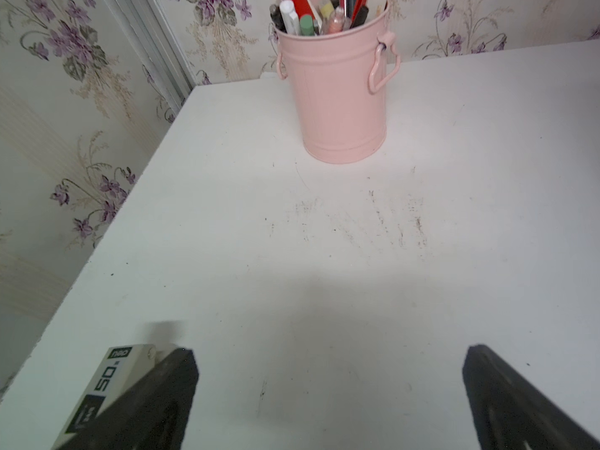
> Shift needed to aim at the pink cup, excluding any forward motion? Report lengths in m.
0.005 right, then 0.077 up
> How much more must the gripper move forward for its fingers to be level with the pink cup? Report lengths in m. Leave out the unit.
0.172
